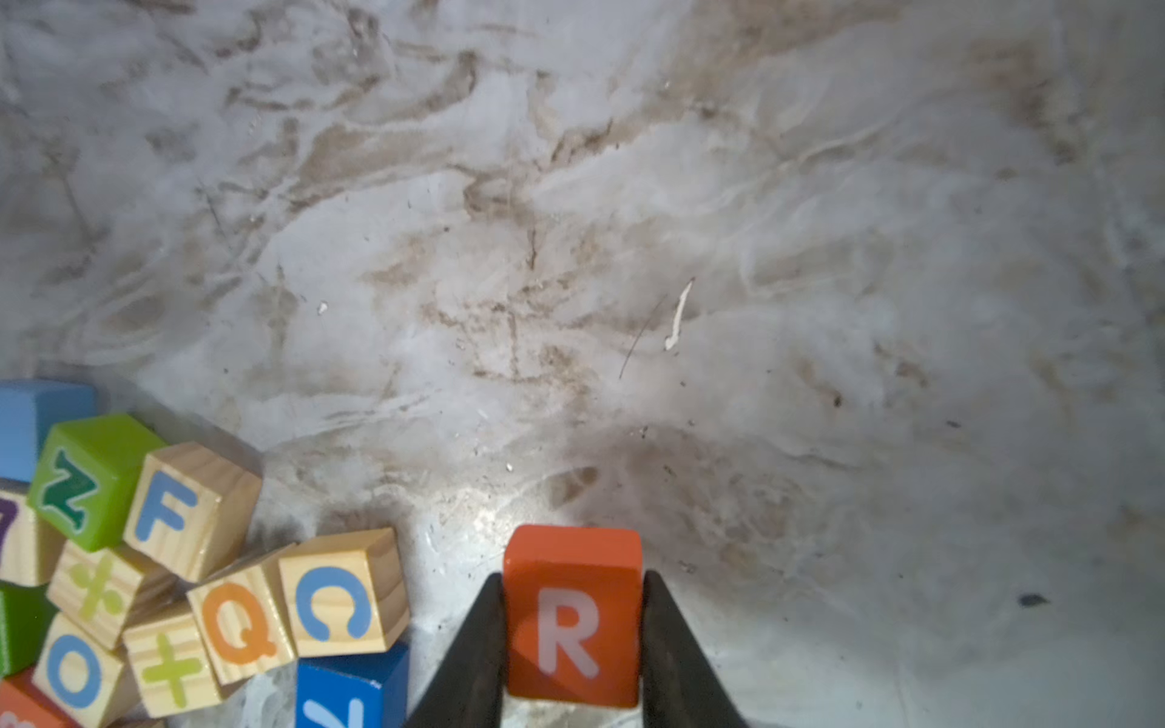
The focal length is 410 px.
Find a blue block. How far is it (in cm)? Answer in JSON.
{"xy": [354, 688], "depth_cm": 11.9}
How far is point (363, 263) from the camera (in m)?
0.127
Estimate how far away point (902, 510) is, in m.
0.108
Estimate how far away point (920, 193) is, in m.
0.103
